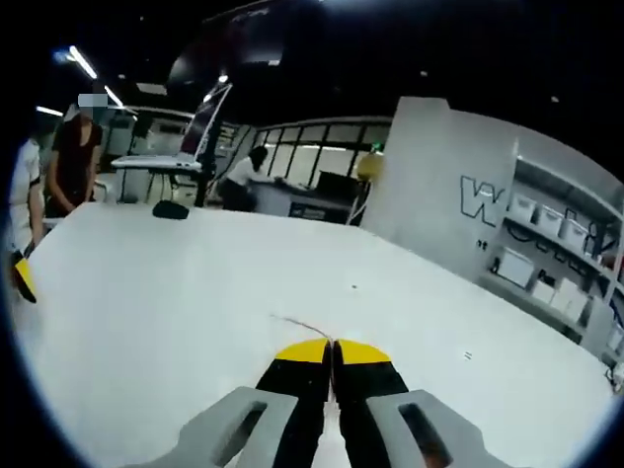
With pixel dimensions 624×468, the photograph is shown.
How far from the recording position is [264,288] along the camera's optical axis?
27.9 centimetres

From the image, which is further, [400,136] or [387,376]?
[400,136]

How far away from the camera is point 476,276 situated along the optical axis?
1.784 metres

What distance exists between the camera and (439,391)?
141mm

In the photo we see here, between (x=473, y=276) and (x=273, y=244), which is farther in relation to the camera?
(x=473, y=276)

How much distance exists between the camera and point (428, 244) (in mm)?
2260

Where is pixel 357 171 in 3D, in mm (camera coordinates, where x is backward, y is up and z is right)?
(-2502, 794, 568)

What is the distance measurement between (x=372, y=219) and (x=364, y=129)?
80.37 inches

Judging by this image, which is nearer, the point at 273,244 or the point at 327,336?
the point at 327,336

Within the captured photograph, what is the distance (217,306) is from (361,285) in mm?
263

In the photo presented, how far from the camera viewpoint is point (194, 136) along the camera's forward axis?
539mm

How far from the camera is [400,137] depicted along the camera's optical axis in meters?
2.500

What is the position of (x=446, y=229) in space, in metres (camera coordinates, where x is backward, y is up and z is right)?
(-2.107, 0.070, 1.589)

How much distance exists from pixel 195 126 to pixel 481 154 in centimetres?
278.7

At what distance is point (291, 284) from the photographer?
0.313m

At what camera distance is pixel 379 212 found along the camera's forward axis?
8.894 feet

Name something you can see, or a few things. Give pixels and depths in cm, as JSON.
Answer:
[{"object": "monitor", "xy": [206, 120], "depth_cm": 48.1}, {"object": "bag", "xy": [302, 324], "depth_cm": 22.6}]

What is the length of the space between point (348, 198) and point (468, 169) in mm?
1695
